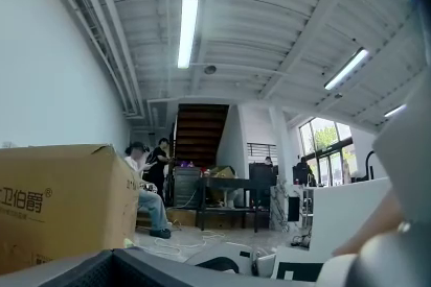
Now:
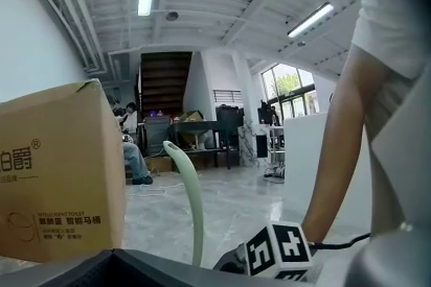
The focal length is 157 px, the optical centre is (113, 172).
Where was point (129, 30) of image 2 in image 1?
[168, 81]
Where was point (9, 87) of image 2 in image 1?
[47, 124]
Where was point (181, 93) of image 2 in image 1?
[215, 145]
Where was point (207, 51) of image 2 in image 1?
[244, 105]
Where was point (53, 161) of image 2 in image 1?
[60, 212]
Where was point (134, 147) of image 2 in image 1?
[157, 198]
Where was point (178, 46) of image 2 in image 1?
[215, 99]
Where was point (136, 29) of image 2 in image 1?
[175, 80]
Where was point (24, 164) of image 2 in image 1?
[35, 207]
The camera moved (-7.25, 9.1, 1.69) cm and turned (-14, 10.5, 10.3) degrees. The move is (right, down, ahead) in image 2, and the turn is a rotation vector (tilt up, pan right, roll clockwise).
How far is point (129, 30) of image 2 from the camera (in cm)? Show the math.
Match in image 1: (168, 81)
Lens distortion: too large to triangulate
Estimated depth ≈ 237.6 cm
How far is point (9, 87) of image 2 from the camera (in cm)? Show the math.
Match in image 1: (47, 124)
Lens distortion: too large to triangulate
Estimated depth ≈ 101.5 cm
